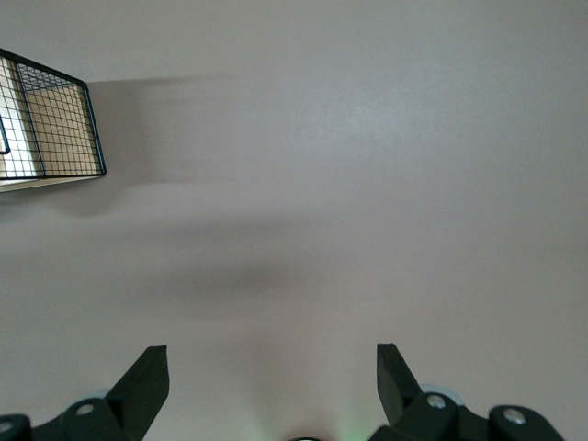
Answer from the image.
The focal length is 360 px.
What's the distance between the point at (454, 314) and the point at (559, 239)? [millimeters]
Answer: Approximately 219 millimeters.
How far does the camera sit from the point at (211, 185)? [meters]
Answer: It's about 0.613 meters away.
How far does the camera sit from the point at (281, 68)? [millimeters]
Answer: Its depth is about 579 millimeters.
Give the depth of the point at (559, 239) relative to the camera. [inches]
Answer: Around 23.9 inches.
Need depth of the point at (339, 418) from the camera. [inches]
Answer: Depth: 26.7 inches.
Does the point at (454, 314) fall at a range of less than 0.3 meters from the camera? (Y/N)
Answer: N.
